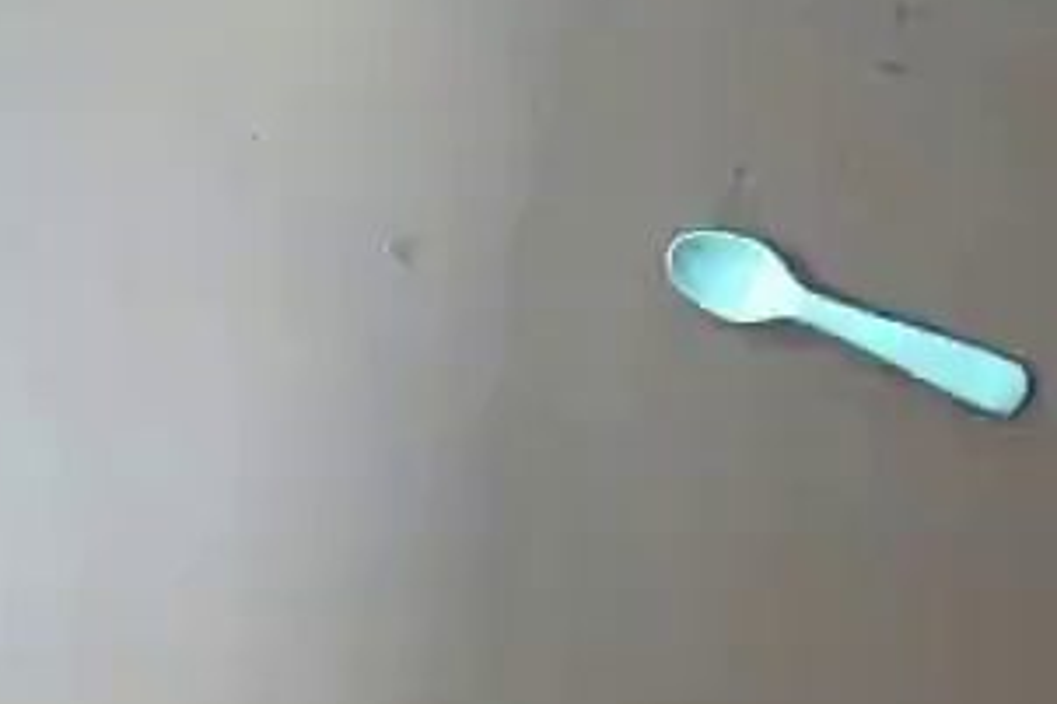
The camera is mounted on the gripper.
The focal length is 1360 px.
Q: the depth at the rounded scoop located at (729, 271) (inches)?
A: 21.8 inches
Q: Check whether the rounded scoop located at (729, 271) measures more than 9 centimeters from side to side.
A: no
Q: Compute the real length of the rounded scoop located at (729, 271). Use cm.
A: 5.0 centimeters
